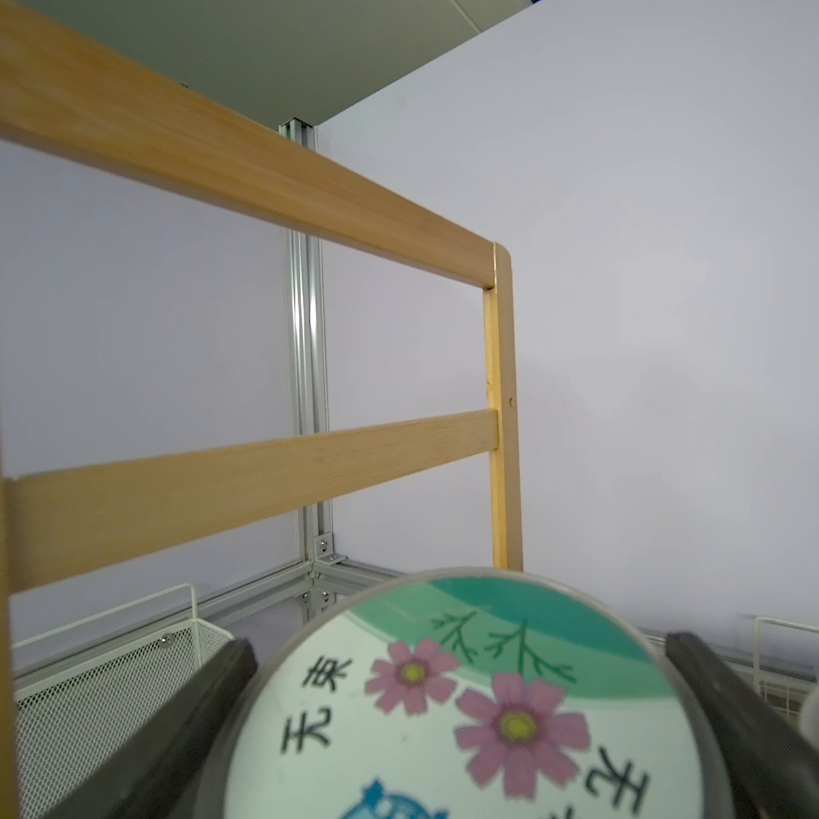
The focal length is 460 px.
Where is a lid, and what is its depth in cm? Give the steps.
Position in the image: (472, 695)
Edge pixels: (244, 694), (690, 694)
Apparent size = 690 − 244 = 446 px
Real size ≈ 7.9 cm
Distance from the camera = focal length × real size / apparent size = 460 × 7.9 / 446 = 8.1 cm
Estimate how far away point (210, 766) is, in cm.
7.4
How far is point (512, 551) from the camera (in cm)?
24.2
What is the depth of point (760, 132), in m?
0.339
